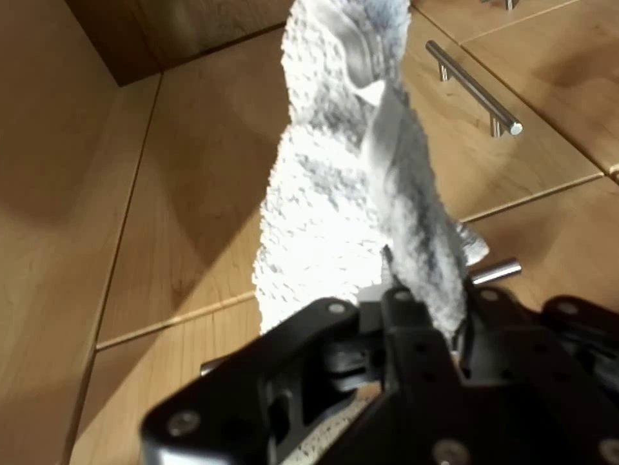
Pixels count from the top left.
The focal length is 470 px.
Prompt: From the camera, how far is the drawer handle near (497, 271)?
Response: 30.8 centimetres

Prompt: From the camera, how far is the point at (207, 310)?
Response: 38.6 centimetres

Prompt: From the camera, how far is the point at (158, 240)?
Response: 47.8 centimetres

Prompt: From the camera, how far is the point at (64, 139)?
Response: 64.7 centimetres

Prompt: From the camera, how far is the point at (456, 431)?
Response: 7.2 centimetres

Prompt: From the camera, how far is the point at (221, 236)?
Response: 45.0 centimetres

